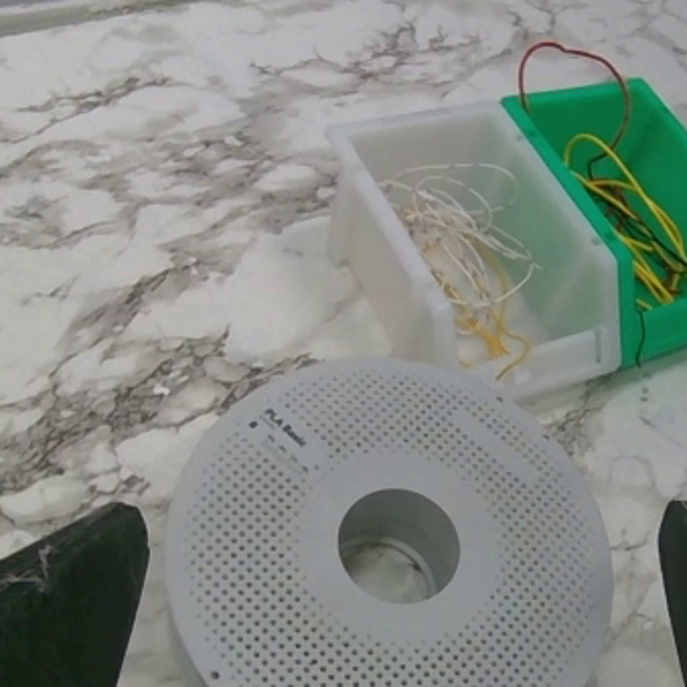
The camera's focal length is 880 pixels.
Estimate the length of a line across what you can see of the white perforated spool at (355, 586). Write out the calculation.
True span: about 19.7 cm
Edge pixels: (182, 656), (589, 493)
Span in pixels = sqrt((589 - 182)^2 + (656 - 493)^2) = 438 px
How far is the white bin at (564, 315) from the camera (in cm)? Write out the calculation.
True span: about 18.7 cm
Edge pixels: (396, 119), (551, 390)
Span in pixels = sqrt((551 - 396)^2 + (390 - 119)^2) = 312 px
Distance from the camera = focal length * true span / span in pixels = 880 * 18.7 / 312 = 52.7 cm
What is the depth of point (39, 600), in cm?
10.7
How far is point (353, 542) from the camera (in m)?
0.43
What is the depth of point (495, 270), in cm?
55.4
